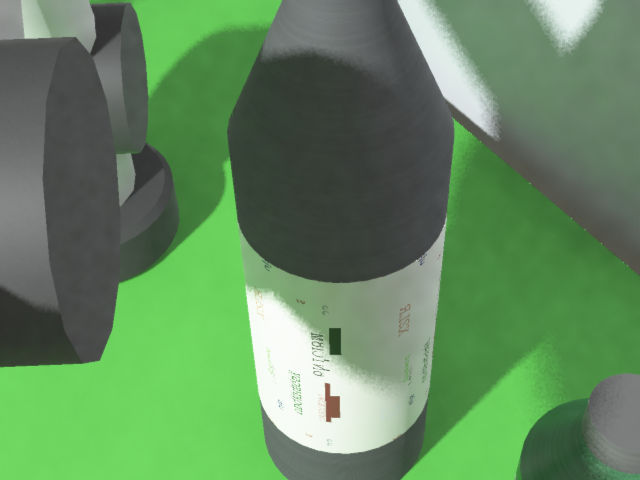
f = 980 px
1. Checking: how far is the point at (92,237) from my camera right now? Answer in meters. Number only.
0.222
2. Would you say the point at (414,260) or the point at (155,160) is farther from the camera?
point at (155,160)
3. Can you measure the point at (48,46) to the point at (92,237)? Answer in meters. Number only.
0.044
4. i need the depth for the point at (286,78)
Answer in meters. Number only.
0.292
